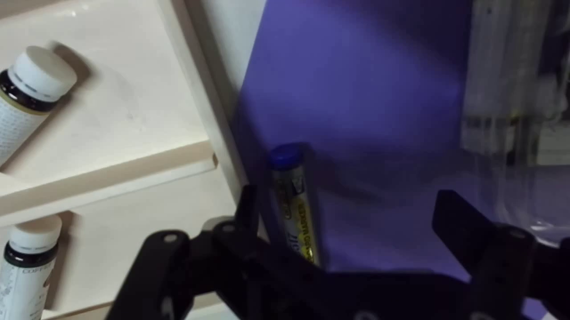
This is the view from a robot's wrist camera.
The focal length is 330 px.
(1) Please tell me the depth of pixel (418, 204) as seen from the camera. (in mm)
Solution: 199 millimeters.
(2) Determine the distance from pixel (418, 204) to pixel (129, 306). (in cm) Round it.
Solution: 17 centimeters.
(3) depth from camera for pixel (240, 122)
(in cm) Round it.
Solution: 17 centimeters.
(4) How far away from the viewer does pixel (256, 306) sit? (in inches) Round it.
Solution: 4 inches.
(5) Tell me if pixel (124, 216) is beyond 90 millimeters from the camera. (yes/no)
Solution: Yes.
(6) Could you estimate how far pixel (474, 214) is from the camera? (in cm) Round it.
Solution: 13 centimeters.
